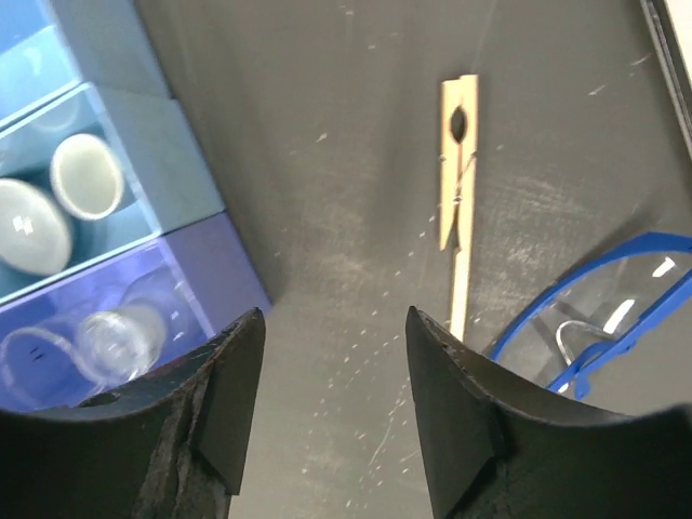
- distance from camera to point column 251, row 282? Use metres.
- 0.264 m
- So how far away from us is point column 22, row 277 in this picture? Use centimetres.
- 28.4 cm
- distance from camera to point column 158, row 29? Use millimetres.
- 245 mm
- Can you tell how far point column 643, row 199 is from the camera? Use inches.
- 8.7 in
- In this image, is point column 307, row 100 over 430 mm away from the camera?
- no
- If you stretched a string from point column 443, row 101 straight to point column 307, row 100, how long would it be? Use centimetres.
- 7.6 cm
